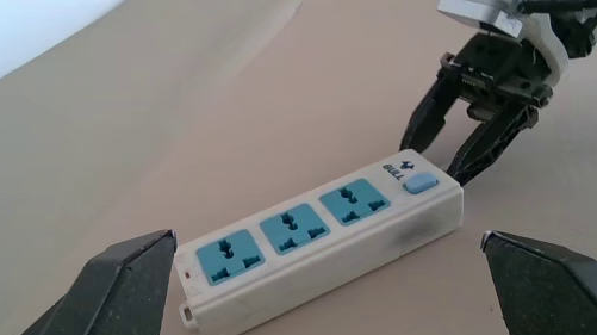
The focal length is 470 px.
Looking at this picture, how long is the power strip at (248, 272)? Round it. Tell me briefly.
At its longest, the power strip at (248, 272) measures roughly 18 centimeters.

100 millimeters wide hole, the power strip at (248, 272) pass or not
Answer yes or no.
yes

